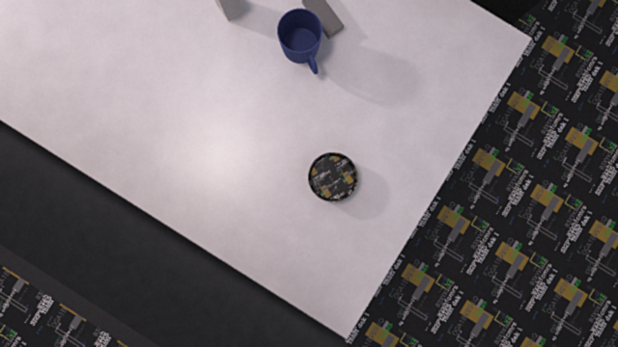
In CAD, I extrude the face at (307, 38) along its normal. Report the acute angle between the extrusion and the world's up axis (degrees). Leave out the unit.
1
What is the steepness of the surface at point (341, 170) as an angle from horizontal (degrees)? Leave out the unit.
0
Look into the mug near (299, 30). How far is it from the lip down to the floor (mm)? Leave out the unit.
97
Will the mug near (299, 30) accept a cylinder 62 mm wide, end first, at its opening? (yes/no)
Yes.
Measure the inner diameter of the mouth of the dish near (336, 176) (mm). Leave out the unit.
106
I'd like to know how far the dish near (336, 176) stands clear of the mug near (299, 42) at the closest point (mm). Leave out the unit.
172
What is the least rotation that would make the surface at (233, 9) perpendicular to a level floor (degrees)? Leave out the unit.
0
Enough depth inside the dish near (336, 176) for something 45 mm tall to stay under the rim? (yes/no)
No.
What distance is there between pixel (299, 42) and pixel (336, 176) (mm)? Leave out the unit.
317
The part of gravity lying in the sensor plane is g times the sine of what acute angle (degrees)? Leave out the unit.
3
